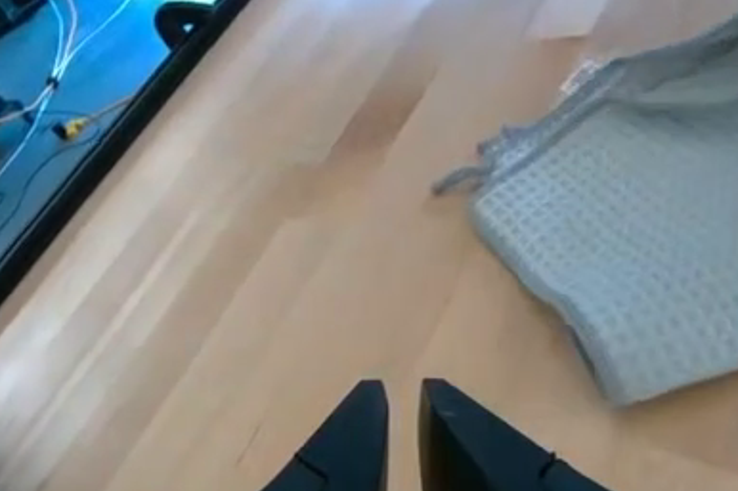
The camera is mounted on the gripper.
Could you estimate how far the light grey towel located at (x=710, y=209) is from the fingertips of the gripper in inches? About 9.4 inches straight-line.
